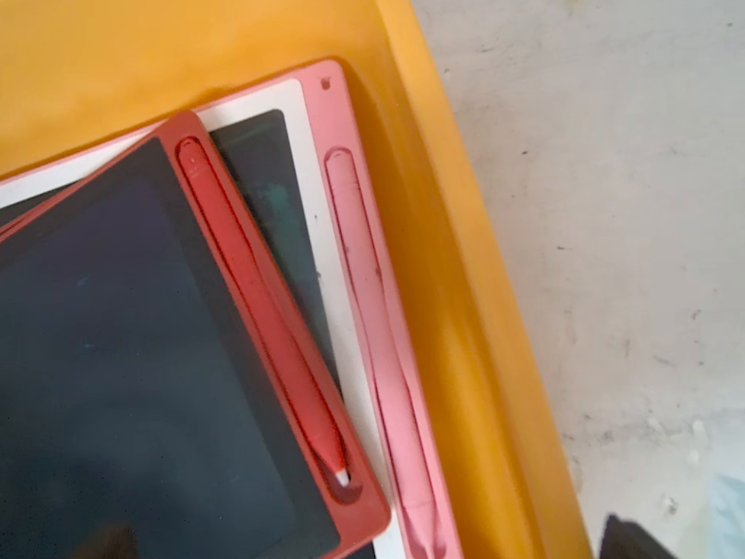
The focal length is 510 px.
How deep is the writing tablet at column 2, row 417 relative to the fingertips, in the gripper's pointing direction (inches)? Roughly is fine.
3 inches

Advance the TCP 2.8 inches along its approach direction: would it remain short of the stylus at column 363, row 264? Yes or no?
yes

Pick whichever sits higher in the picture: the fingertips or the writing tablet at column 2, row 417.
the writing tablet at column 2, row 417

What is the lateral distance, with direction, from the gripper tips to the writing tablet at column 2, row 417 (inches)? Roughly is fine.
left: 5 inches

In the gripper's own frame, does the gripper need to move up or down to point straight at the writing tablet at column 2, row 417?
down

